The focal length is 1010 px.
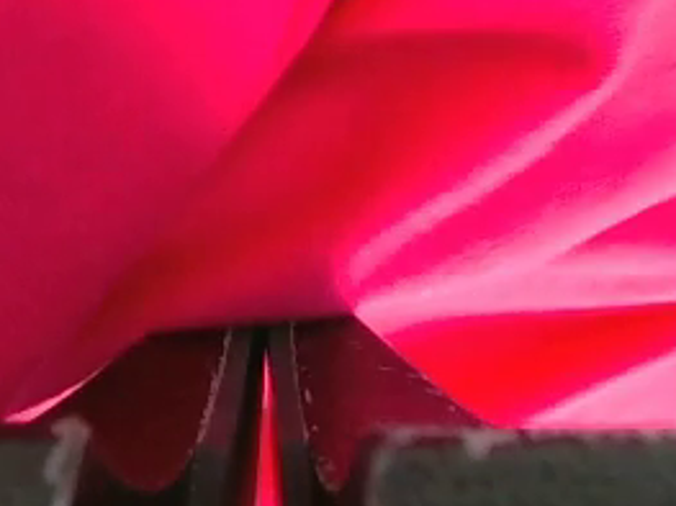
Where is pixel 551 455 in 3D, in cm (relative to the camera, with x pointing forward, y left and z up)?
(3.4, -0.7, -0.7)

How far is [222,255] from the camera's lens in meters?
0.114

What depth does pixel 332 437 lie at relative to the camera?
0.075m

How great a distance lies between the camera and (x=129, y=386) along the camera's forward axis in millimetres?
87

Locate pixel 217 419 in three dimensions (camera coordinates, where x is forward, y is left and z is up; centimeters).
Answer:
(8.1, 1.0, -1.3)

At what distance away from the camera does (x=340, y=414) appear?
8.1 cm

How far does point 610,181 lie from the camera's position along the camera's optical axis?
0.452 ft

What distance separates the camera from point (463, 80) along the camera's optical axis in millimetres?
120

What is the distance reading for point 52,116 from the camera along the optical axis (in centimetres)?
11.1

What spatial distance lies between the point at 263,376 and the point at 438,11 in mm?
51

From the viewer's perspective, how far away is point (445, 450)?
0.034 meters

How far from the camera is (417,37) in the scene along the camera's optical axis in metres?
0.119

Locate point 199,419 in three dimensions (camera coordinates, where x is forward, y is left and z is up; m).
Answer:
(0.080, 0.011, -0.013)

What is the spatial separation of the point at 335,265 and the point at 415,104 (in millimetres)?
22

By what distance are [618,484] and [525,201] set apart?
0.101 meters
